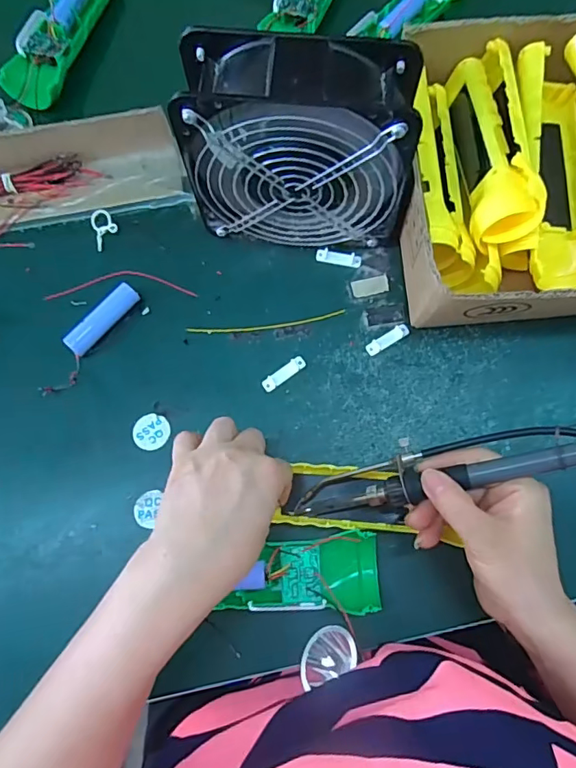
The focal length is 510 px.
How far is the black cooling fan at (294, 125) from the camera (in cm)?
36.5
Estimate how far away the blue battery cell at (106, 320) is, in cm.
40.2
